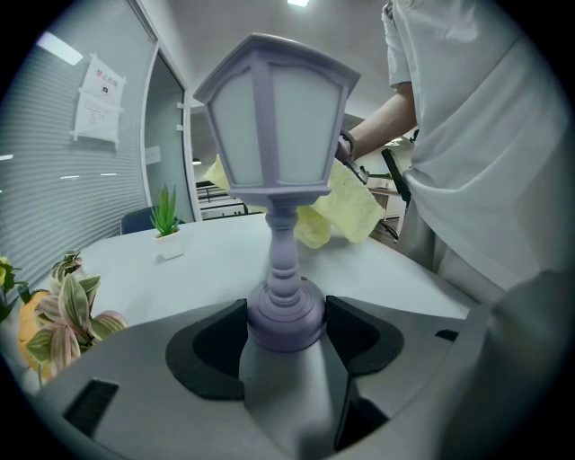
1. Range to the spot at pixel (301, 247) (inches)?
9.9
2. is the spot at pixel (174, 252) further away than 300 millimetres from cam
No
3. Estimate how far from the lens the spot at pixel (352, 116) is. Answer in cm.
226.0
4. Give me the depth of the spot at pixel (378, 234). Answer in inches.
99.1
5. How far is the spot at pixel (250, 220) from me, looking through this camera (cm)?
42.5
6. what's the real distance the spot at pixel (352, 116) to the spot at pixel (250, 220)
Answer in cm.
343.4
